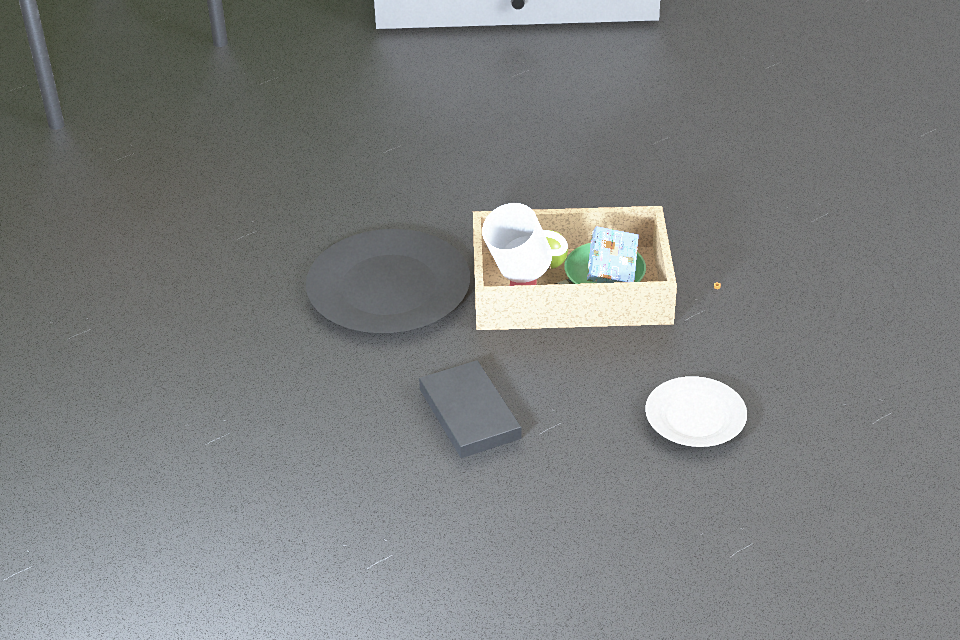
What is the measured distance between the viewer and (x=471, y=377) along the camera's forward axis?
2.274 meters

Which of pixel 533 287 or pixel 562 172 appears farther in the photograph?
pixel 562 172

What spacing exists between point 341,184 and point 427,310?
0.381m

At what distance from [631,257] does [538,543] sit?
0.545 metres

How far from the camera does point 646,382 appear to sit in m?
2.294

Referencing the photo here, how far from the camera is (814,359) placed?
2.324 m

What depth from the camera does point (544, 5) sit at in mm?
3029

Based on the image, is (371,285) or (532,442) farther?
(371,285)

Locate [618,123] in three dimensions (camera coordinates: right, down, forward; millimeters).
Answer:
(247, -350, 2806)

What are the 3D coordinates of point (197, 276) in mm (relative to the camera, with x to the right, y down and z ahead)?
(-449, -69, 2501)

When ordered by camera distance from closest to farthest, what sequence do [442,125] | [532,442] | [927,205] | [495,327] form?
1. [532,442]
2. [495,327]
3. [927,205]
4. [442,125]

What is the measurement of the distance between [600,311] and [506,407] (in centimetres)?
24.6

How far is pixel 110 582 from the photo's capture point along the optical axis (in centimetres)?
203.0

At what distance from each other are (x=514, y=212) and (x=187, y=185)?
63.7cm

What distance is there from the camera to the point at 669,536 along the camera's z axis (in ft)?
6.790

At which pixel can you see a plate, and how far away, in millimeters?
(696,411), 2240 millimeters

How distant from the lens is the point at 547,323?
2384 mm

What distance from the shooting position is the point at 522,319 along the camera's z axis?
237.8cm
